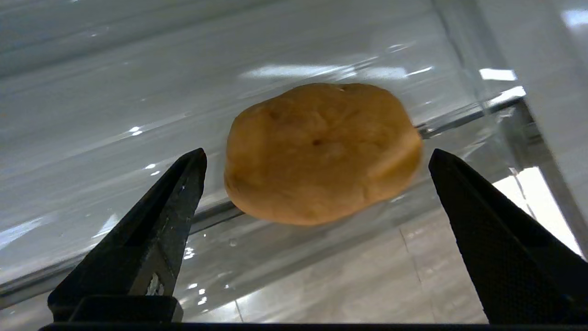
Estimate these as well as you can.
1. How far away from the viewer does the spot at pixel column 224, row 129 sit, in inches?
The estimated depth of the spot at pixel column 224, row 129 from the camera is 7.2 in.
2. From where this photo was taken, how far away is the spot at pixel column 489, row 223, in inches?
From the lens, the spot at pixel column 489, row 223 is about 3.3 in away.
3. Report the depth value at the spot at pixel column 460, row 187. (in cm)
The camera is separated from the spot at pixel column 460, row 187 by 10.0 cm.
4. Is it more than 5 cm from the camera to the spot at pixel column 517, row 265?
Yes
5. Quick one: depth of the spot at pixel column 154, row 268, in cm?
Looking through the camera, the spot at pixel column 154, row 268 is about 7.4 cm away.
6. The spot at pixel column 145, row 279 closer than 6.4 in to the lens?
Yes
